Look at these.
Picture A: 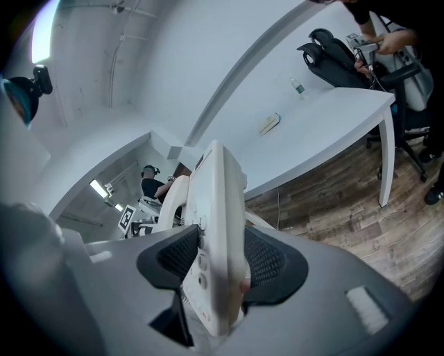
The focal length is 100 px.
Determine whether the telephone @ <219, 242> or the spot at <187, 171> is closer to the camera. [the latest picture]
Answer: the telephone @ <219, 242>
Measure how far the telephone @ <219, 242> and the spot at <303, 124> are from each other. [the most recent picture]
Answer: Around 67.5 cm, point to point.
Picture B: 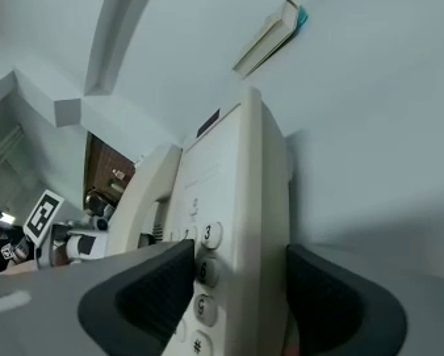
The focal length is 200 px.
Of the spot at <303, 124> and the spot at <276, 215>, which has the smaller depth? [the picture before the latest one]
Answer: The spot at <303, 124> is in front.
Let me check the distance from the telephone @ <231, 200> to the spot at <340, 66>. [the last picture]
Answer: I get 21.2 cm.
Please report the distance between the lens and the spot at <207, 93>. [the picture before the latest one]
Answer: The depth is 109.5 cm.
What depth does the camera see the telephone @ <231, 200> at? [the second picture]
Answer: It's about 10.0 cm away.
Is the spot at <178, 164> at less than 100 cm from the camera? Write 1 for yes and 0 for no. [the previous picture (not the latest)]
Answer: 0
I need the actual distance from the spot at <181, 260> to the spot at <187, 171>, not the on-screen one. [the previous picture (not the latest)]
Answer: Looks like 255.6 cm.
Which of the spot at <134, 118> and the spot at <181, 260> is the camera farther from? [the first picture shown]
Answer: The spot at <134, 118> lies farther out.
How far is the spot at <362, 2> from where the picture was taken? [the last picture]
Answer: It's roughly 20.5 cm from the lens.
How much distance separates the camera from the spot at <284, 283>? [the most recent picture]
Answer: Looks like 9.6 cm.
